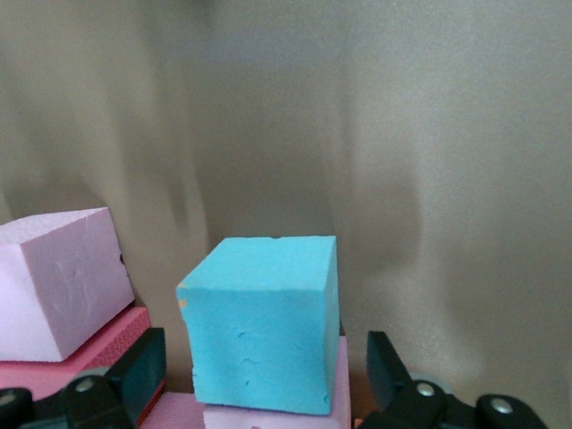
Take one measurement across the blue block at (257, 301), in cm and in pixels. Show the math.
Physical size ≈ 8.0 cm
Edge pixels: (256, 238), (260, 409)
Size in the image = sqrt((260 - 256)^2 + (409 - 238)^2) = 171 px
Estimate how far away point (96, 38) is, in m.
0.177
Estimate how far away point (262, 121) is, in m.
0.172
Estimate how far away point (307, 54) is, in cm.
15.9
